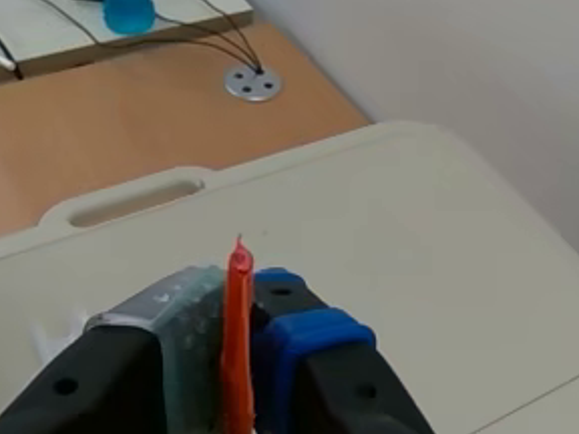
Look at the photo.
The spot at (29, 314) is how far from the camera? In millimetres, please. I'd say 505 mm.
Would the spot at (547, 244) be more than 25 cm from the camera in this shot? Yes.
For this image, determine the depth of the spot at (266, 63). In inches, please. Close to 42.3 in.
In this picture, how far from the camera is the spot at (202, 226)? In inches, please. I'd estimate 22.4 in.
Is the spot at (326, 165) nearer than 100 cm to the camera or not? Yes.
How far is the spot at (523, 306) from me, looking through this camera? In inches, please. I'd estimate 21.5 in.
